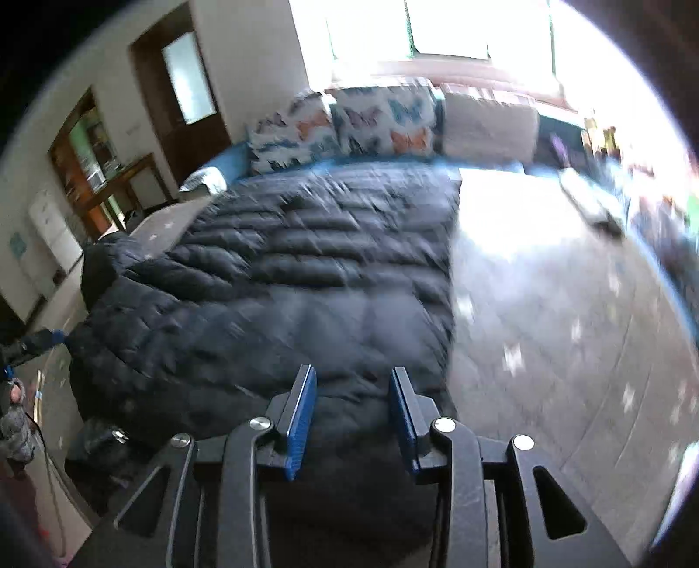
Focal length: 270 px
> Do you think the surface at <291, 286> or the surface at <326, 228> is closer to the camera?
The surface at <291, 286>
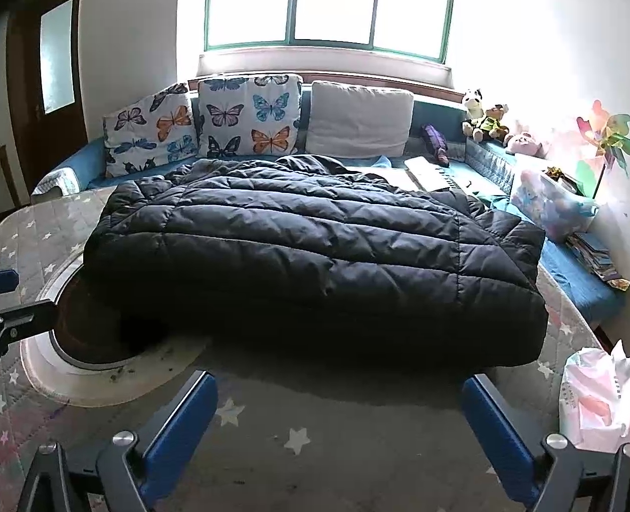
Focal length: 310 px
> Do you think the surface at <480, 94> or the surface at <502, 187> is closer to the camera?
The surface at <502, 187>
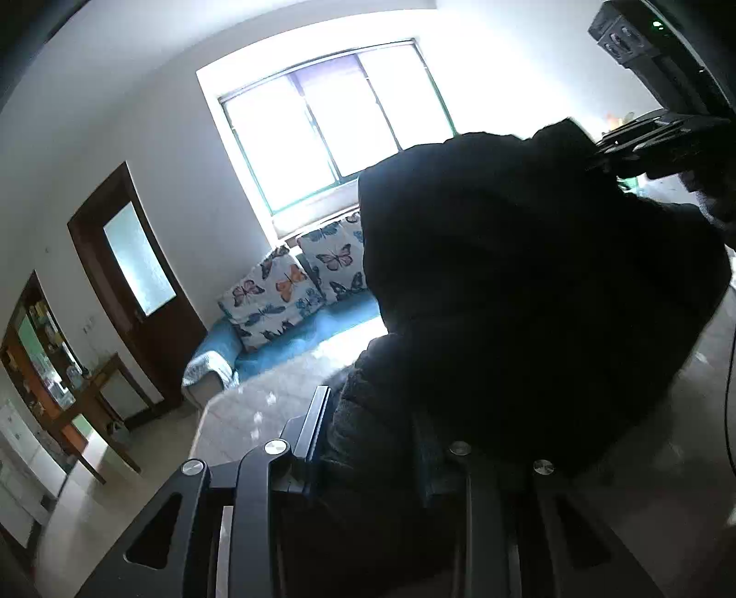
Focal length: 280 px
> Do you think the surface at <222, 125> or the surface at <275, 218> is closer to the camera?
The surface at <222, 125>
